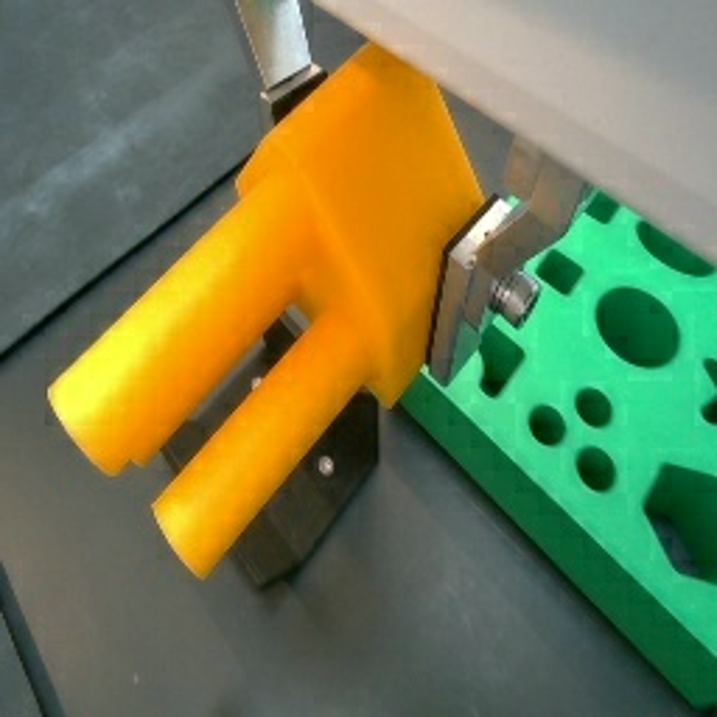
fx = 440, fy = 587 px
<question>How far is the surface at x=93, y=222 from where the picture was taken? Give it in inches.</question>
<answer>16.0 inches</answer>
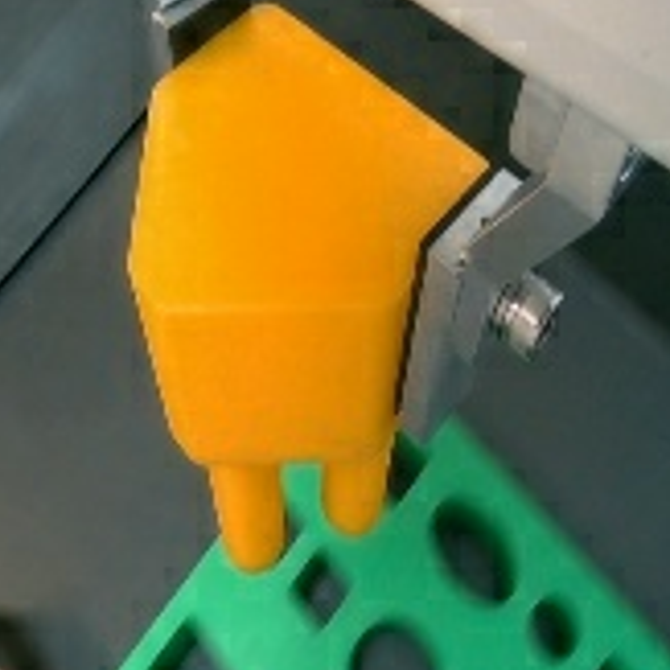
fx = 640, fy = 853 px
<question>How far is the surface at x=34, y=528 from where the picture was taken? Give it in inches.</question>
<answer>17.4 inches</answer>
